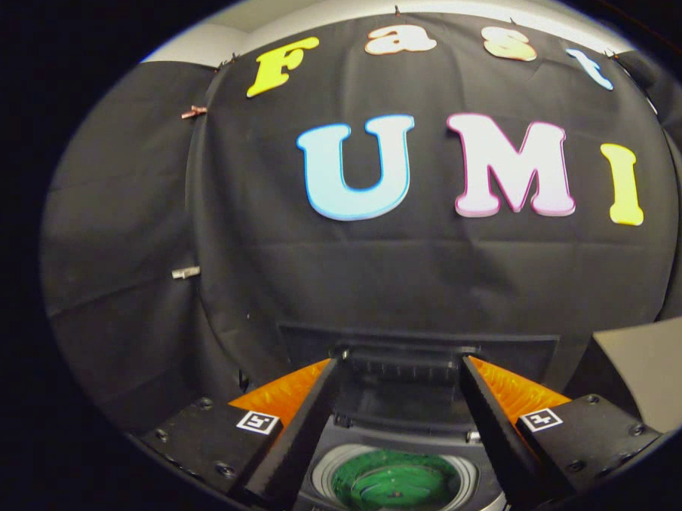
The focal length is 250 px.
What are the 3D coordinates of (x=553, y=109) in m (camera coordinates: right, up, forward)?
(0.558, 0.513, 0.382)

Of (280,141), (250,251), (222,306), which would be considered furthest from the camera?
(222,306)

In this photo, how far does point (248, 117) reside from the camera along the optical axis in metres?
0.711

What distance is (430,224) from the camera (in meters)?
0.574

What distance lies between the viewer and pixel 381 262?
0.632 m

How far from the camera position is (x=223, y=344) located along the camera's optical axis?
2.859ft

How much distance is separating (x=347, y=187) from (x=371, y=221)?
0.404ft

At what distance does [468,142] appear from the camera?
0.505 m

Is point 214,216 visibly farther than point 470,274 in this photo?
Yes

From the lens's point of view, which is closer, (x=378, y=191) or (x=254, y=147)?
(x=378, y=191)

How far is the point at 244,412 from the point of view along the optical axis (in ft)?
0.242

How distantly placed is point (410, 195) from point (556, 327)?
2.010ft

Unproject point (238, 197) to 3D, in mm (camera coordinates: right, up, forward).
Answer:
(-351, 218, 754)

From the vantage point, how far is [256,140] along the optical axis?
0.706 meters

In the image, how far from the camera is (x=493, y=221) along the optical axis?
0.517m

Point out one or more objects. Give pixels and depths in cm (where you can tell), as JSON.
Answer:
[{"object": "tabletop", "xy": [674, 360]}, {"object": "cloth wall", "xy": [433, 270], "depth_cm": 59.0}, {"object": "washing machine", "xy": [395, 481]}]

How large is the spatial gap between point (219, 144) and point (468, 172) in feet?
2.809

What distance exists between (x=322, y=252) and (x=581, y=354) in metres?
0.922
